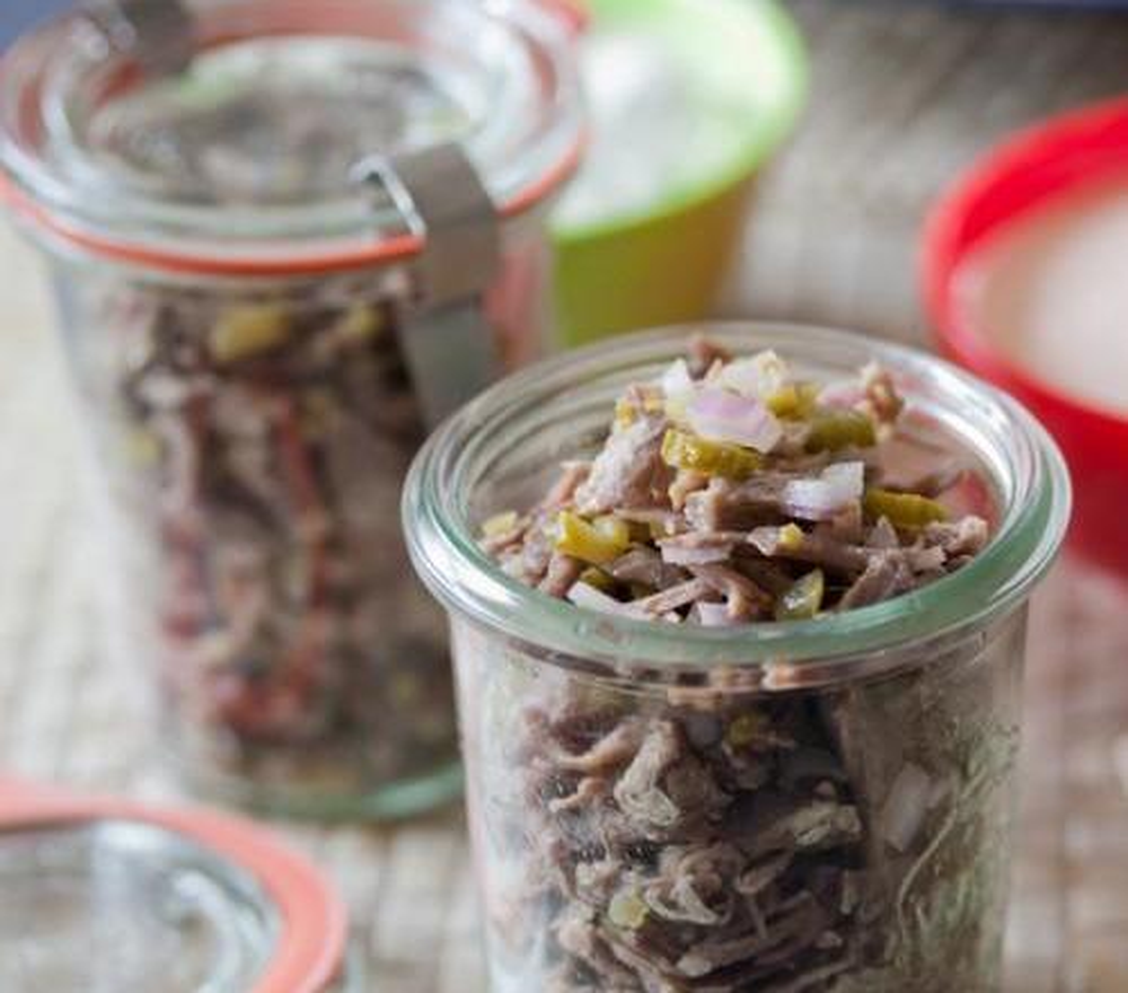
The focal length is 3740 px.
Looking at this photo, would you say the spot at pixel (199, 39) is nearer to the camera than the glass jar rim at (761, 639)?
No

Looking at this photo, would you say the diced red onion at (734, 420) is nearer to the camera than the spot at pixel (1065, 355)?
Yes

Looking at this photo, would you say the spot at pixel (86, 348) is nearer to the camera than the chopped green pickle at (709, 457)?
No

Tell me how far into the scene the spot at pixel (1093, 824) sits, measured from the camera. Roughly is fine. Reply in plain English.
From where the picture was taken, the spot at pixel (1093, 824) is about 0.53 m away.

